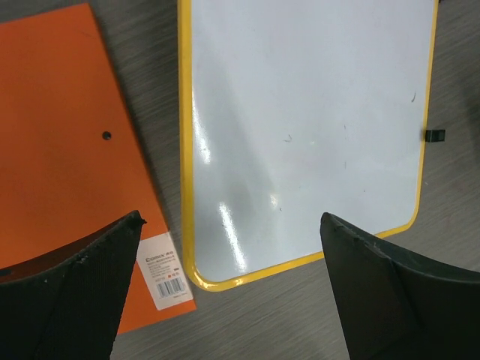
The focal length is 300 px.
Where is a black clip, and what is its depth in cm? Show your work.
Location: (432, 135)
Opposite edges: (425, 136), (445, 136)
Apparent size = 445 − 425 = 20 px
Actual size ≈ 2.1 cm
Distance from the camera = focal length × actual size / apparent size = 300 × 2.1 / 20 = 31.5 cm
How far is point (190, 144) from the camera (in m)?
0.174
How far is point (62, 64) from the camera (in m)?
0.262
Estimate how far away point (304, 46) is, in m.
0.213
